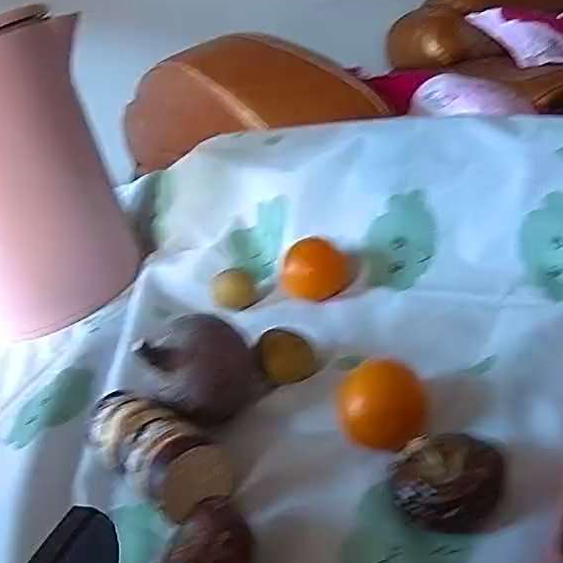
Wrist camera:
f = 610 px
To place the pink kettle at column 39, row 243 at the large orange at column 382, row 405, which direction across the image would it travel, left or right?
Right.

Can you confirm whether the large orange at column 382, row 405 is wider than 5.3 cm? Return a boolean.
False

can you tell me if the pink kettle at column 39, row 243 is down or up from the large orange at column 382, row 405 in the picture?
Up.

